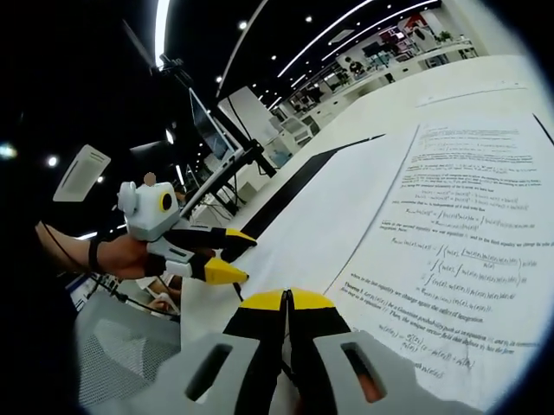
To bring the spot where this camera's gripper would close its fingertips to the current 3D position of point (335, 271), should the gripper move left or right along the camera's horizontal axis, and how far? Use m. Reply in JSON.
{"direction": "right", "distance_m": 0.033}

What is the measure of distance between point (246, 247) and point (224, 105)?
15.965 feet

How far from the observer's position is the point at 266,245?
9.39 inches

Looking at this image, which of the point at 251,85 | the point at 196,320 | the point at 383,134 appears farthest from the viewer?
the point at 251,85

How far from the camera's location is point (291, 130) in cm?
311.3

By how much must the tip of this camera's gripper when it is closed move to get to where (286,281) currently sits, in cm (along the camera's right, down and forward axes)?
(-0.2, 0.1, 3.1)

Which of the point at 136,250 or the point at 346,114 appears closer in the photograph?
the point at 136,250

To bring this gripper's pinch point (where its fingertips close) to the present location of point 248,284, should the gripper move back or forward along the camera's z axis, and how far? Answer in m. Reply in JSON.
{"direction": "forward", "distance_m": 0.062}

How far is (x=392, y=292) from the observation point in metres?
0.08

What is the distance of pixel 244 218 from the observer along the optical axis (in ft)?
1.43

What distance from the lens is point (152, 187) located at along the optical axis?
194mm

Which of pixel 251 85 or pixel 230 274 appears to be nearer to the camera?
pixel 230 274

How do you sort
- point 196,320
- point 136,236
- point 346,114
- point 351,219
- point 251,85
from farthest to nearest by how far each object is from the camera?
point 251,85
point 346,114
point 196,320
point 136,236
point 351,219

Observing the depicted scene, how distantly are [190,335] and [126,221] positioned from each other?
17.6cm

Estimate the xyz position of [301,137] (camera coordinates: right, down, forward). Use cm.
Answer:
(32.5, -132.9, 309.7)

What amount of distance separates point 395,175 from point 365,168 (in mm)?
60

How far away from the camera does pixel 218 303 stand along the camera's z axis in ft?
0.69

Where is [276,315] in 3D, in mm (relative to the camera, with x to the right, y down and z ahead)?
(-3, 49, 77)

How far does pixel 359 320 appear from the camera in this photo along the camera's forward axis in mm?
81

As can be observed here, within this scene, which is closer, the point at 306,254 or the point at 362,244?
the point at 362,244

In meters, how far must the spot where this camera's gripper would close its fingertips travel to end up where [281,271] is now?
0.04

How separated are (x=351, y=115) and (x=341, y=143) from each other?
0.29 metres

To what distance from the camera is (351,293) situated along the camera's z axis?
99 mm

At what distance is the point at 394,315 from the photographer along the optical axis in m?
0.07

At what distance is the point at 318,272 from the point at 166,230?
0.670 feet

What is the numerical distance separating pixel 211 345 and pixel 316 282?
9.3 cm

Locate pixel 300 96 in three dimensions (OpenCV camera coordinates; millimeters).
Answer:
(500, -3355, 4550)
